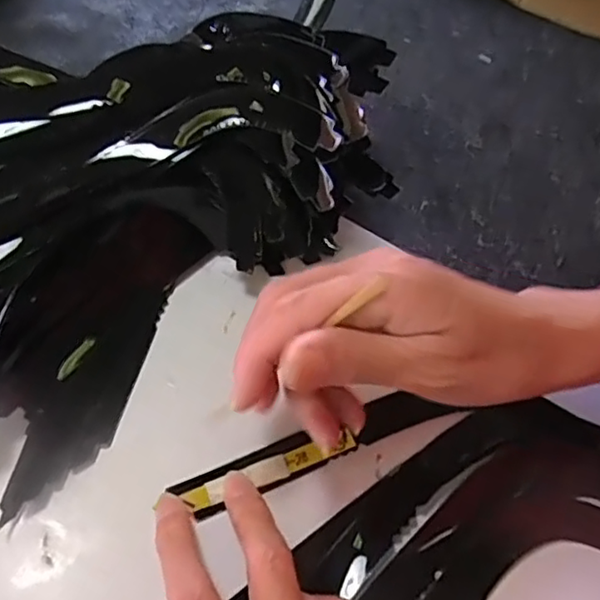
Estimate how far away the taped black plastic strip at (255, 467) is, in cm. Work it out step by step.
Edge pixels: (185, 505), (351, 434)
True span ≈ 8.4 cm
Span in pixels = √((351 − 185)² + (505 − 434)²) = 181 px
Focal length ≈ 620 px
Distance from the camera = focal length × true span / span in pixels = 620 × 8.4 / 181 = 28.8 cm
